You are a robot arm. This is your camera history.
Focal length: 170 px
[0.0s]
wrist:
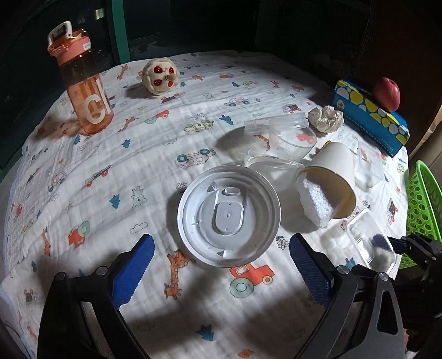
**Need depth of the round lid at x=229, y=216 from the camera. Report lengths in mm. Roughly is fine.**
163

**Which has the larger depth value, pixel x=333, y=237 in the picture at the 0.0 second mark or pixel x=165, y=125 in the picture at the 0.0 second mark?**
pixel x=165, y=125 in the picture at the 0.0 second mark

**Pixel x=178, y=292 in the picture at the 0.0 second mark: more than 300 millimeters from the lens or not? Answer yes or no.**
no

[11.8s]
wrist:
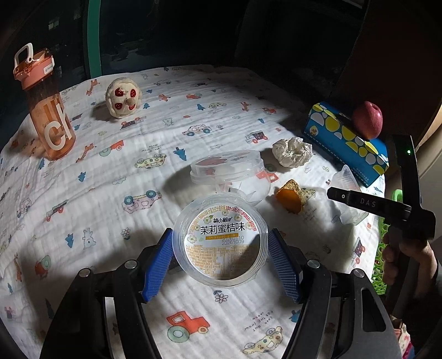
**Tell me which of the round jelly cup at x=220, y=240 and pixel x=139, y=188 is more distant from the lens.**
pixel x=139, y=188

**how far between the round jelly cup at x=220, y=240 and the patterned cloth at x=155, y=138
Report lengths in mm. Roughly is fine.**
227

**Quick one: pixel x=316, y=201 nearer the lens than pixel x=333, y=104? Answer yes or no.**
yes

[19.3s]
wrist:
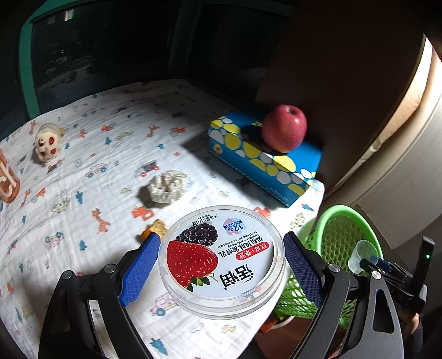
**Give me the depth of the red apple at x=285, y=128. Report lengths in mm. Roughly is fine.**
254

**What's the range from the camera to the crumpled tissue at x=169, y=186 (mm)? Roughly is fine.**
255

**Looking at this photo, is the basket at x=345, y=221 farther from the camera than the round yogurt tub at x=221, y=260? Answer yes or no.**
yes

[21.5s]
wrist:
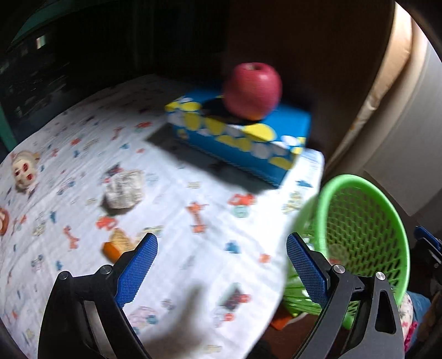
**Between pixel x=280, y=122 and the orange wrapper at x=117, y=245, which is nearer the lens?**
orange wrapper at x=117, y=245

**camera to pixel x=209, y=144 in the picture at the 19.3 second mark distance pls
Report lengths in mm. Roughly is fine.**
406

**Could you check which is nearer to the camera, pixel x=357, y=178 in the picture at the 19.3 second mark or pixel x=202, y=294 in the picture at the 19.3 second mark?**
pixel x=202, y=294 in the picture at the 19.3 second mark

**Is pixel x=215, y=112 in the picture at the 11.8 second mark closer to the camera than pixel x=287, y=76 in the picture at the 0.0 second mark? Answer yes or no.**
yes

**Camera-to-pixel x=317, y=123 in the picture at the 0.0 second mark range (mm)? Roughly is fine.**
248

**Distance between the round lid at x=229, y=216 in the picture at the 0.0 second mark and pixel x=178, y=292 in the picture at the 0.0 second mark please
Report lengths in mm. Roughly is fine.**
90

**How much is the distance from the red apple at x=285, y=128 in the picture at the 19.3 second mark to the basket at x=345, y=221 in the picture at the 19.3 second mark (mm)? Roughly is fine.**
278

